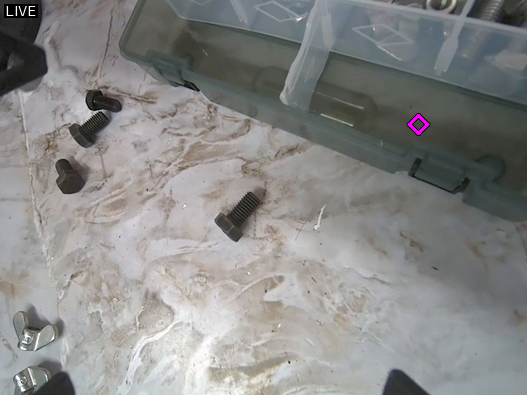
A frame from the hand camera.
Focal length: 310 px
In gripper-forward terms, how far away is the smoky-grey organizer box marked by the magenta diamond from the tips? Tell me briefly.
Looks like 14.4 centimetres.
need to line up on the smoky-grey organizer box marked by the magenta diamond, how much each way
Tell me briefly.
Move the gripper 12.2 centimetres right and 4.3 centimetres up.
